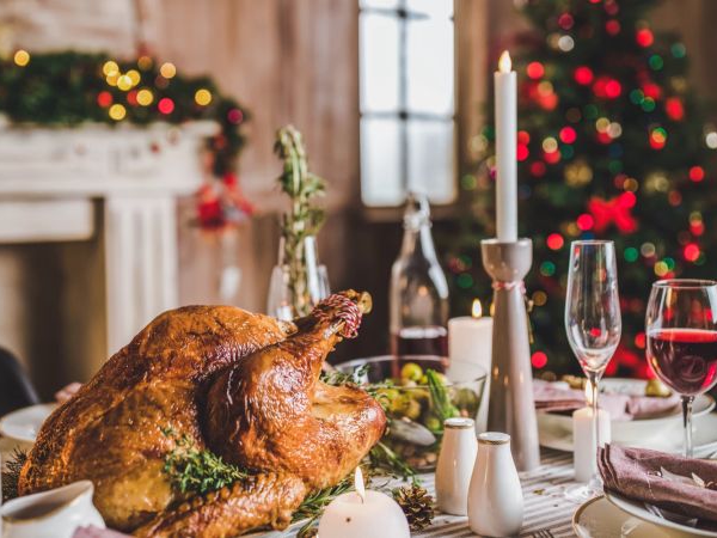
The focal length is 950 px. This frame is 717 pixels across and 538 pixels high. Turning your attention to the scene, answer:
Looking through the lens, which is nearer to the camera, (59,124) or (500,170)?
(500,170)

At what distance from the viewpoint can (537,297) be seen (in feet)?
11.1

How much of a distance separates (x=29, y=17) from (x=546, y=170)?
1.94 metres

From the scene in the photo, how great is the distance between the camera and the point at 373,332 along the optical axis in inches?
171

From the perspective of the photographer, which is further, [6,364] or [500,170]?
[6,364]

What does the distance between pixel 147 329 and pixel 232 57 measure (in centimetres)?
310

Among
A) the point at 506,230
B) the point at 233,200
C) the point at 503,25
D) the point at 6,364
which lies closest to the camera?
the point at 506,230

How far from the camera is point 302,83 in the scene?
4115mm

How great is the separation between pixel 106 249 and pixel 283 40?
1257 mm

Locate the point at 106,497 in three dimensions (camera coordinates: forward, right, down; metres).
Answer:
(0.82, -0.22, 0.20)

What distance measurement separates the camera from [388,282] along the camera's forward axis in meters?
4.39

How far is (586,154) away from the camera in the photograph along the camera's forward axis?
3470mm

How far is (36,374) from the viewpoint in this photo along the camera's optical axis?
3.68 metres

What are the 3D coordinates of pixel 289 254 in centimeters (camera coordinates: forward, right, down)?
(139, -10, -2)

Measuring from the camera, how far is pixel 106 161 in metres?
3.36

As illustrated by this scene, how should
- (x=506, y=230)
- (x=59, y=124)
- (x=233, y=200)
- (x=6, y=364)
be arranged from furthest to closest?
1. (x=233, y=200)
2. (x=59, y=124)
3. (x=6, y=364)
4. (x=506, y=230)

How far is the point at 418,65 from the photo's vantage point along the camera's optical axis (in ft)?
14.8

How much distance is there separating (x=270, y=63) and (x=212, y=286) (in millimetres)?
976

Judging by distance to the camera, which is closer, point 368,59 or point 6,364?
point 6,364

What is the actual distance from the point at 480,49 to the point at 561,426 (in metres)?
3.56

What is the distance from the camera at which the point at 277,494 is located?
888mm

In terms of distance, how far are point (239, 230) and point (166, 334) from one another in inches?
118

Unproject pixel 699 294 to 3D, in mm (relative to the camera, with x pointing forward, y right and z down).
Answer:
(1055, 372, 28)
